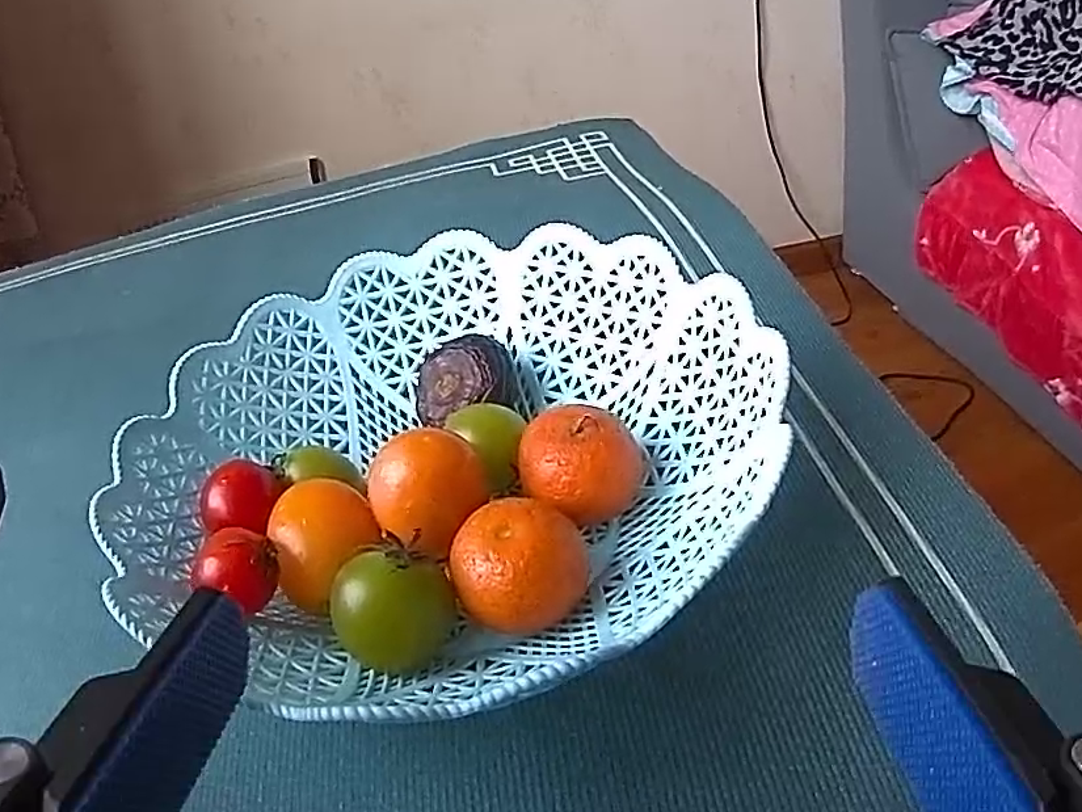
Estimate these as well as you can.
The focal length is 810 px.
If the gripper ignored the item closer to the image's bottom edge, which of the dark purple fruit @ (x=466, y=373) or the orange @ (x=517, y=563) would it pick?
The dark purple fruit.
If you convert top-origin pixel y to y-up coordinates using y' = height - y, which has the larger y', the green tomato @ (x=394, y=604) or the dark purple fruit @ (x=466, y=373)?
The dark purple fruit.
